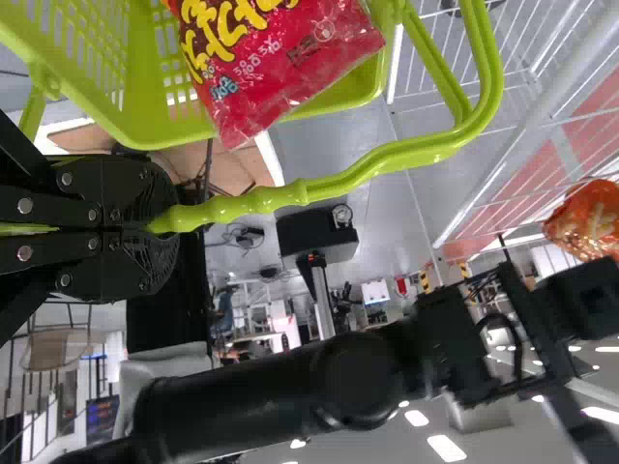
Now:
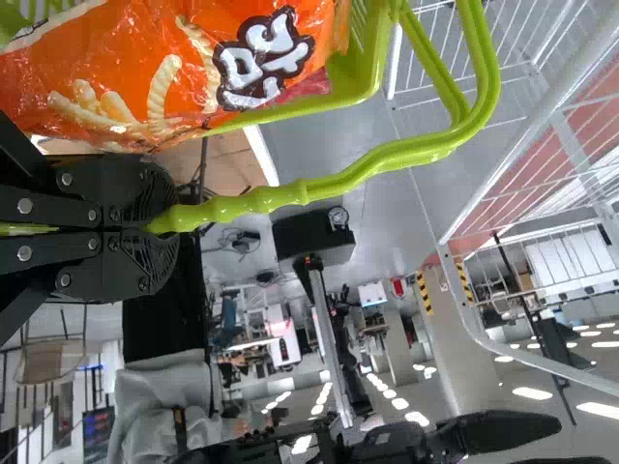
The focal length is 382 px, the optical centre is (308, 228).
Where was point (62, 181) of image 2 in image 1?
on the gripper
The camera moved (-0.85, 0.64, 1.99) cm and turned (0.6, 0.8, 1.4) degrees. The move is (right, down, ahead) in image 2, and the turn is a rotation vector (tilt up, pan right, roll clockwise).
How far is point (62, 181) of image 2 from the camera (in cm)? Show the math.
Match in image 1: it moves with the camera, so can't triangulate
Depth by eye ≈ 12.5 cm
